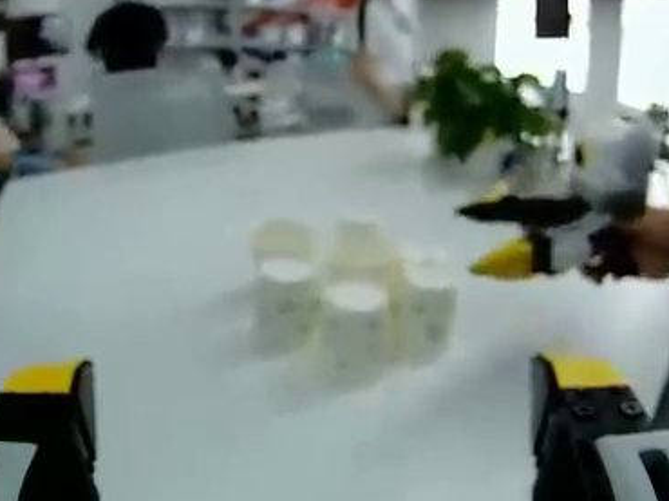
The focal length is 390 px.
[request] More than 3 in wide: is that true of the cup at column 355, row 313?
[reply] No.
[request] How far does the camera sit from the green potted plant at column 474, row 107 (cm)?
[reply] 74.4 cm.
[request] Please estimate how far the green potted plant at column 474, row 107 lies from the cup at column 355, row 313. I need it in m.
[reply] 0.623 m.
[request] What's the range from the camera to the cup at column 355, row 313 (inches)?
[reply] 11.6 in.
